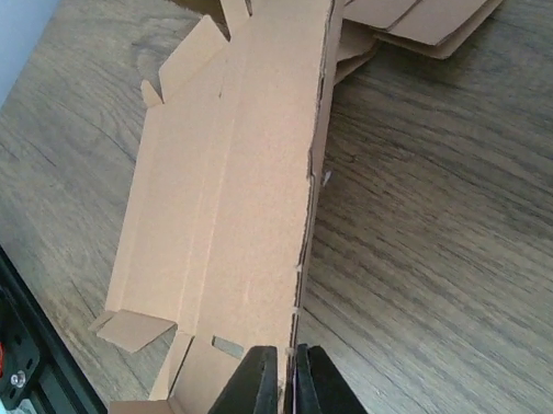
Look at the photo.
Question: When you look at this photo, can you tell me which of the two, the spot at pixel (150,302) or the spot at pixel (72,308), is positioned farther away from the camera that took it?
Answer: The spot at pixel (72,308)

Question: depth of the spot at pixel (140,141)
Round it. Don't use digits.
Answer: Sixteen inches

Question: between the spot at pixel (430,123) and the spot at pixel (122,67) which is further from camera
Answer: The spot at pixel (122,67)

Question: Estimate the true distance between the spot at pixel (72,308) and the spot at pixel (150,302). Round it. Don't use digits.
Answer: Six inches

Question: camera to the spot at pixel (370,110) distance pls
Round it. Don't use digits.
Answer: Twelve inches

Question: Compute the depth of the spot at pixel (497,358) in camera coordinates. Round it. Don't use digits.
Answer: Nine inches

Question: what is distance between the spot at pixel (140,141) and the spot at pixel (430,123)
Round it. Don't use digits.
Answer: Eleven inches

